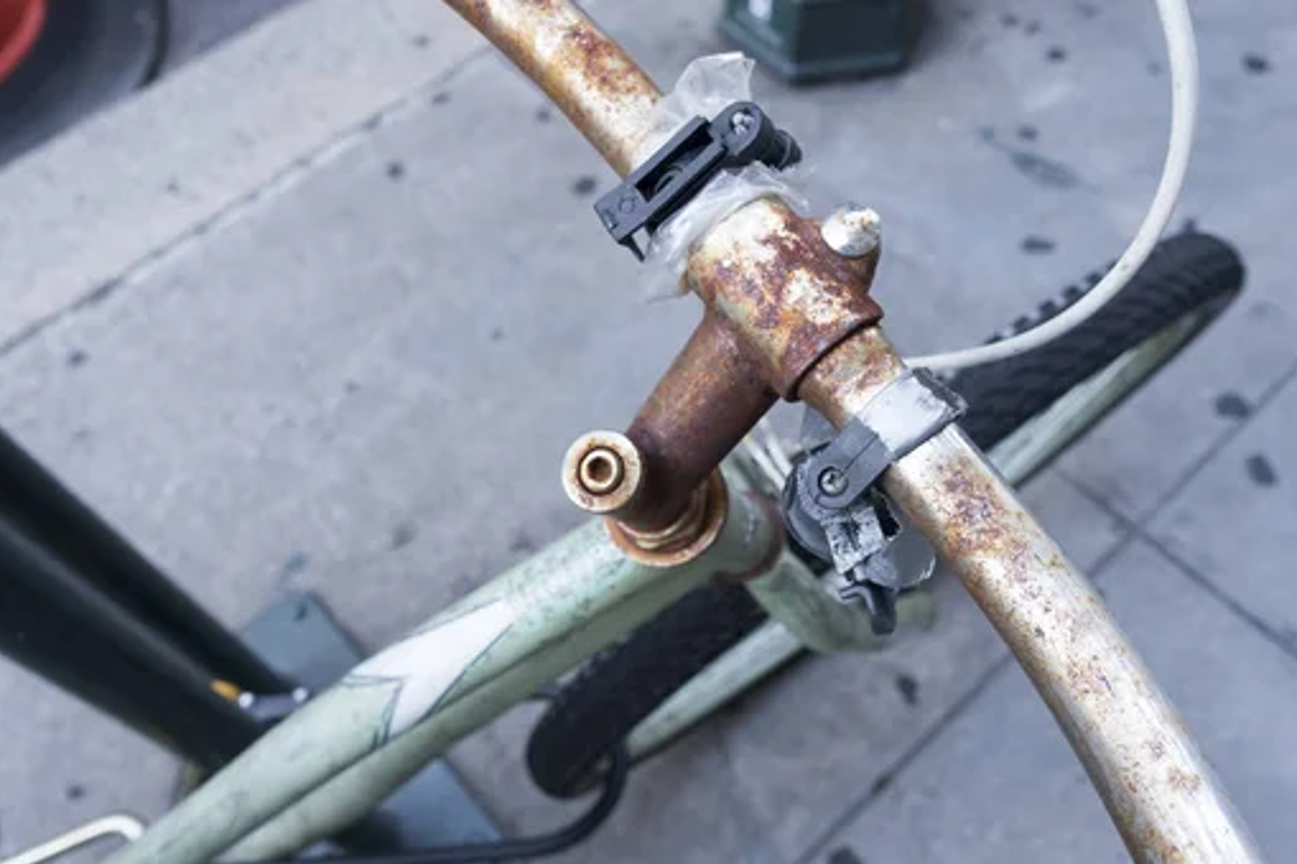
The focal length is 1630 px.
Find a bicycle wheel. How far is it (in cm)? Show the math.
Location: (995, 421)
Edges: (526, 763), (1234, 253)
Size in pixels = √((1234 − 526)² + (763 − 253)²) = 873 px
True size ≈ 58.0 cm
Depth = focal length × true size / size in pixels = 1630 × 58.0 / 873 = 108.3 cm
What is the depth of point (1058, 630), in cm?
53.6
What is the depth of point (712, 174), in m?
0.614
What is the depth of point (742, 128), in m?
0.614
